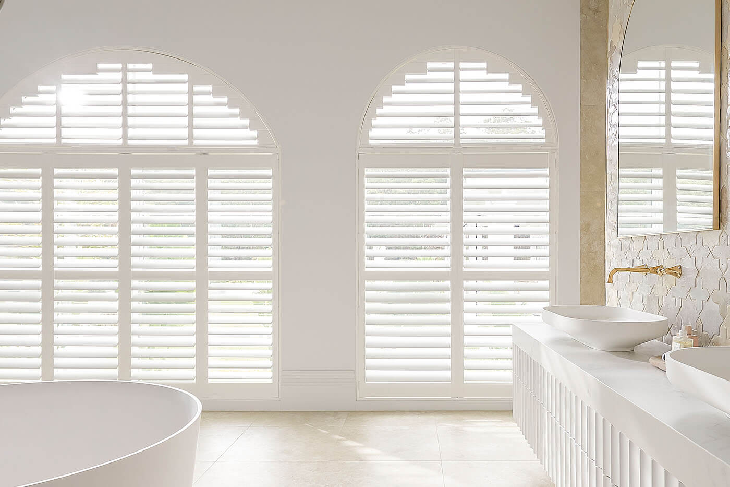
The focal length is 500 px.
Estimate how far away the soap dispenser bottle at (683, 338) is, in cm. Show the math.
Edge pixels: (682, 325), (682, 348)
True span ≈ 7.8 cm
Span in pixels = 348 − 325 = 23 px
Distance = focal length × true span ÷ span in pixels = 500 × 7.8 ÷ 23 = 169.6 cm
